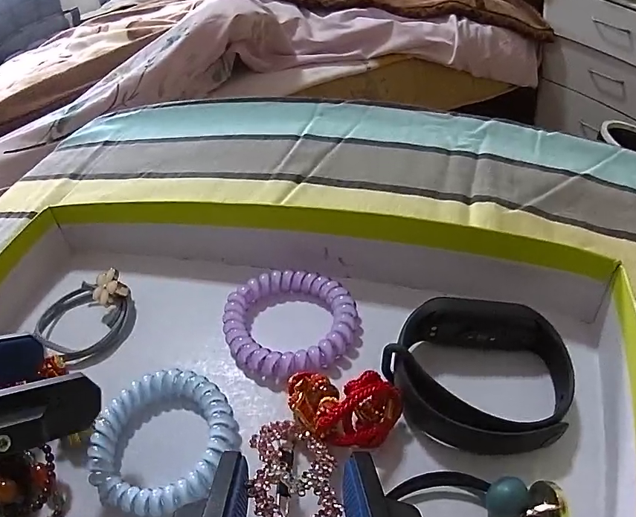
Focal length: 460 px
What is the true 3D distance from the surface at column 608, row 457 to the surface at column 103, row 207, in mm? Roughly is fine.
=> 244 millimeters
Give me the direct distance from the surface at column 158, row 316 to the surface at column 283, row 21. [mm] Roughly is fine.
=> 746 millimeters
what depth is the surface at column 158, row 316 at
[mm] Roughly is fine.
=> 188 millimeters
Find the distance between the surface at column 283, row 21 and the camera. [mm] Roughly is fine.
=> 768 millimeters
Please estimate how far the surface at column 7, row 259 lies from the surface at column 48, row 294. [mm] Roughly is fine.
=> 30 millimeters
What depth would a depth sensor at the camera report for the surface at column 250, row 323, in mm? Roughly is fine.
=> 179 millimeters
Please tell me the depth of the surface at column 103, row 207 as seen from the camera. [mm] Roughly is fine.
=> 214 millimeters
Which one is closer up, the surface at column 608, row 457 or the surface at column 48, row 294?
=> The surface at column 608, row 457
